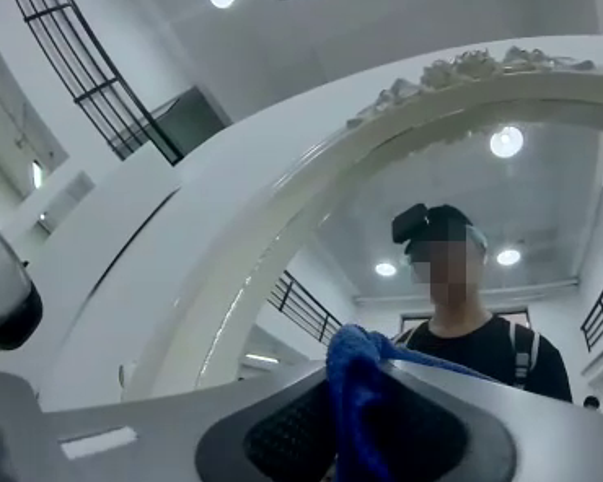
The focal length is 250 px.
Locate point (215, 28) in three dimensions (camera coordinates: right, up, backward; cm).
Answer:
(-157.9, 340.3, -333.1)

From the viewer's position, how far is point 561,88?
0.466 ft

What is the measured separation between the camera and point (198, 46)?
3550 millimetres

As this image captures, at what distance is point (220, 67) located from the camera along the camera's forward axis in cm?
374.9

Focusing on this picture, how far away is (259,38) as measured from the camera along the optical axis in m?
3.422

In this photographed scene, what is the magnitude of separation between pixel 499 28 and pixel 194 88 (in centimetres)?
501.6

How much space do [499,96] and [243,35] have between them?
4661 millimetres

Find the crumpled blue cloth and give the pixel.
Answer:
(359, 464)

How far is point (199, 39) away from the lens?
136.97 inches

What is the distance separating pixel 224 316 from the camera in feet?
0.725

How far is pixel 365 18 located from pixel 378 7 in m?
0.253

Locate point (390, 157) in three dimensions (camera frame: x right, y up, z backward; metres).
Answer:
(0.111, 0.110, -0.294)

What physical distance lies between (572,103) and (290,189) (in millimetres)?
328

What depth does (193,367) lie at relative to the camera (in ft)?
0.616

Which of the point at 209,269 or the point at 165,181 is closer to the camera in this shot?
the point at 209,269

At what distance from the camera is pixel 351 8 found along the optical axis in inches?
105.24

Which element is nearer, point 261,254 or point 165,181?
point 261,254

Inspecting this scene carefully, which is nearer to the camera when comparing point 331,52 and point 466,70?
point 466,70
